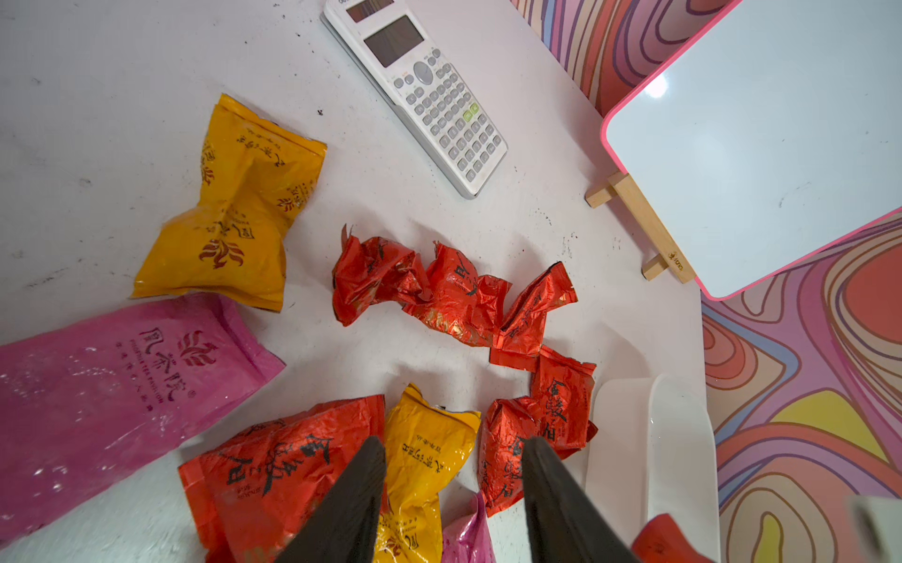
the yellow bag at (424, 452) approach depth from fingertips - 6 cm.
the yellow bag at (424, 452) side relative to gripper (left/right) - Left.
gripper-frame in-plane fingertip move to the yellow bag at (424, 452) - Left: 2 cm; down: 8 cm.
